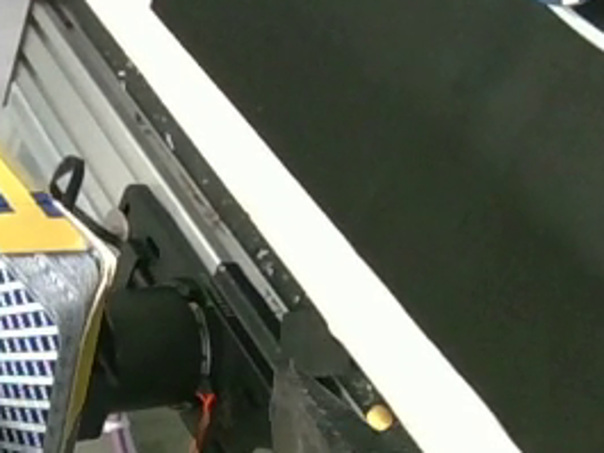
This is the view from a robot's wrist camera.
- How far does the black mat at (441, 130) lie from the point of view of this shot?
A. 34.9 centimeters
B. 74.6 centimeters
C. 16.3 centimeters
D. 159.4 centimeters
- A. 34.9 centimeters
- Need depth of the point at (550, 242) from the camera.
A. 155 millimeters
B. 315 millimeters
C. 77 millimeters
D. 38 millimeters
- B. 315 millimeters
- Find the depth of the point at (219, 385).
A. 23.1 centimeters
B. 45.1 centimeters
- B. 45.1 centimeters
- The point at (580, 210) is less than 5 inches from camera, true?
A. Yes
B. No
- B. No
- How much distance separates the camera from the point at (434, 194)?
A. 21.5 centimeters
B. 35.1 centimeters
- B. 35.1 centimeters
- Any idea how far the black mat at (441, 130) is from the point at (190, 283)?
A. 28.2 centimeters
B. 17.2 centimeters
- B. 17.2 centimeters
